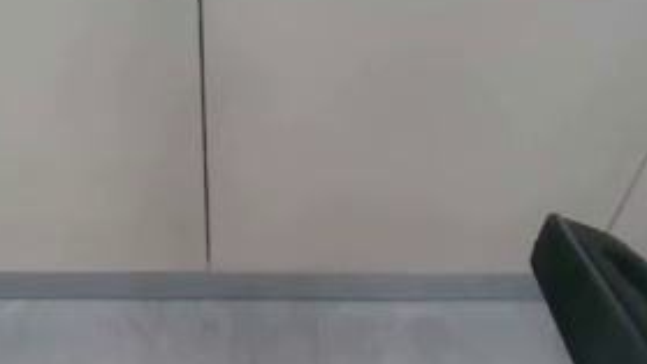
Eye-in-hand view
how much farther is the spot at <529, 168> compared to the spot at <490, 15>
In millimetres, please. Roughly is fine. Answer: Roughly 125 mm
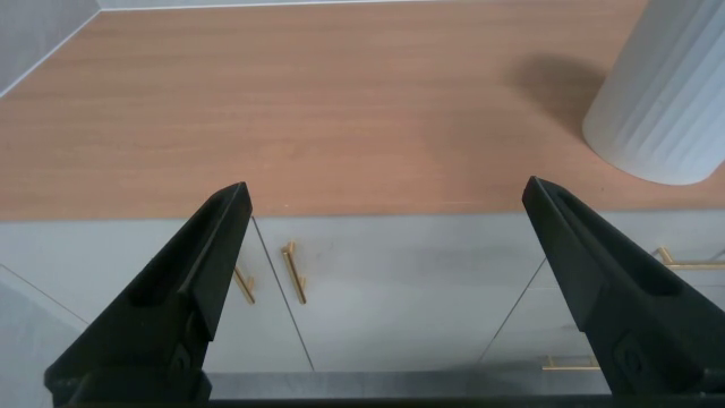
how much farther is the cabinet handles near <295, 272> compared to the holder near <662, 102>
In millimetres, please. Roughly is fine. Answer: Roughly 133 mm
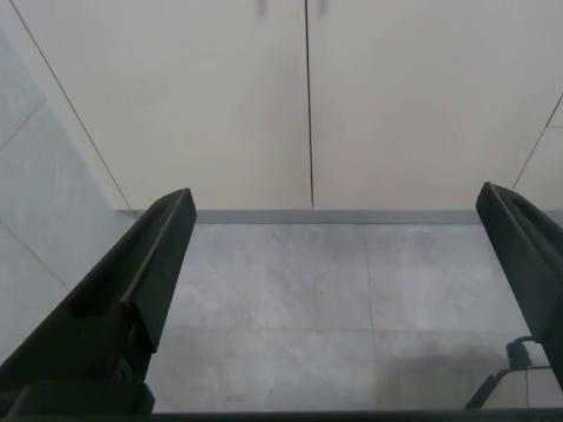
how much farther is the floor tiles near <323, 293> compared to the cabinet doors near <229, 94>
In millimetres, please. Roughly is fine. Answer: Roughly 217 mm
